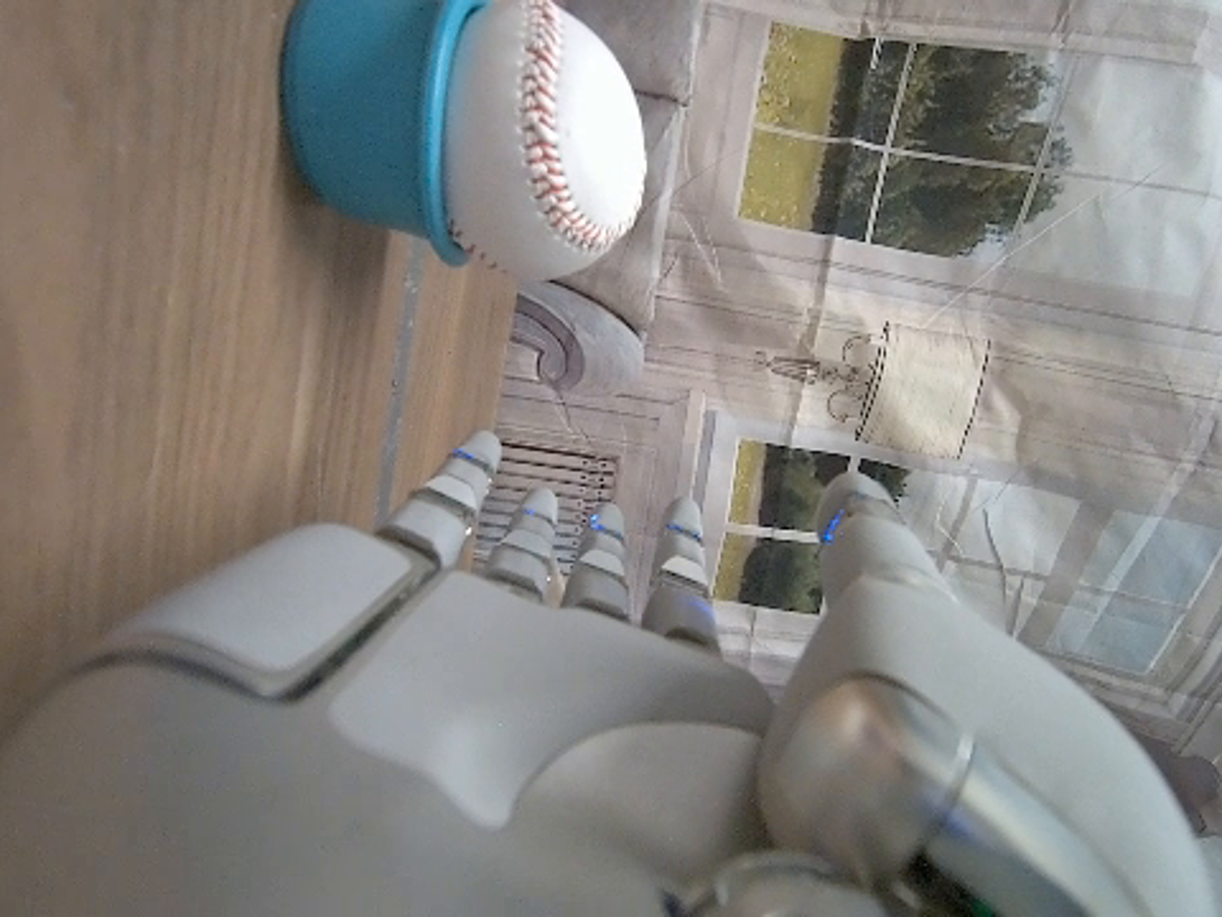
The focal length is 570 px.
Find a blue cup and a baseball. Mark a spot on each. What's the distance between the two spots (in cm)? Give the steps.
Blue cup: at (367, 52), depth ≈ 14.9 cm
Baseball: at (543, 126), depth ≈ 14.9 cm
Gap across the image ≈ 5.0 cm
Depth gap = 14.9 − 14.9 = 0.0 cm
Straight-line distance = √(gap across the image² + depth gap²) = √(5.0² + 0.0²) = 5.0 cm
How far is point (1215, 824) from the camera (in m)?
0.69
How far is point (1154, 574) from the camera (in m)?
0.59
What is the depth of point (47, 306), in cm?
10.1
